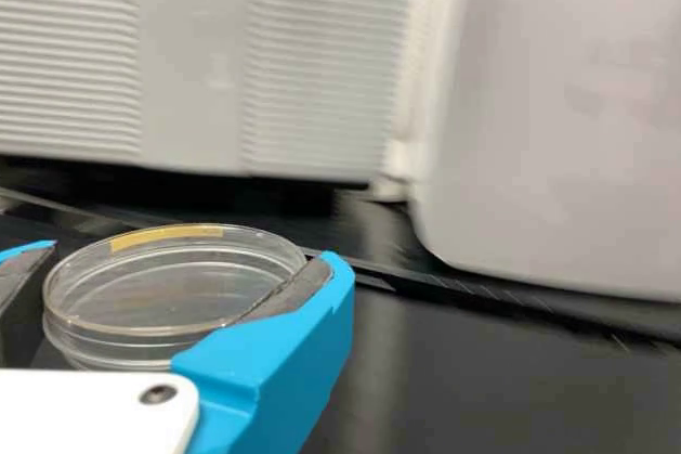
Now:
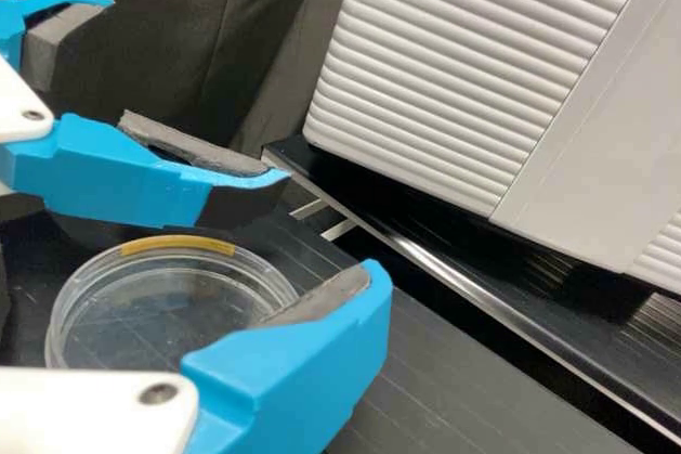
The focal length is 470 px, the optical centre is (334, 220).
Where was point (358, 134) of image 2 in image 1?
[53, 122]
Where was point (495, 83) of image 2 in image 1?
[125, 53]
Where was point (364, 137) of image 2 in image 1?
[58, 123]
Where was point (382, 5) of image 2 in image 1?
[18, 20]
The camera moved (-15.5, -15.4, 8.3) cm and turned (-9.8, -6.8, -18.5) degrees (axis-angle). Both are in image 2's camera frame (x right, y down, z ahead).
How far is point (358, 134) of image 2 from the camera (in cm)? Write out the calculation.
Match in image 1: (53, 122)
Lens distortion: small
With the camera's turn undone = (53, 122) rotated by (9.8, 6.8, 18.5) degrees = (165, -34)
Disparity in x = 165 - 358 = -193 px
Pixels from centre = 165 - 334 = -169 px
Depth = (focal length * move right - pixels from centre * move ahead) / disparity = (470 * (-15.5) - (-169) * 8.3) / (-193) = (-7285 - (-1402.7)) / (-193) = -5882.3 / (-193) = 30.5 cm
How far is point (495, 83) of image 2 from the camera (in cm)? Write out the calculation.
Match in image 1: (125, 53)
Lens distortion: small
With the camera's turn undone = (125, 53) rotated by (9.8, 6.8, 18.5) degrees = (251, -88)
Disparity in x = 251 - 495 = -244 px
Pixels from centre = 251 - 334 = -83 px
Depth = (focal length * move right - pixels from centre * move ahead) / disparity = (470 * (-15.5) - (-83) * 8.3) / (-244) = (-7285 - (-688.9)) / (-244) = -6596.1 / (-244) = 27.0 cm
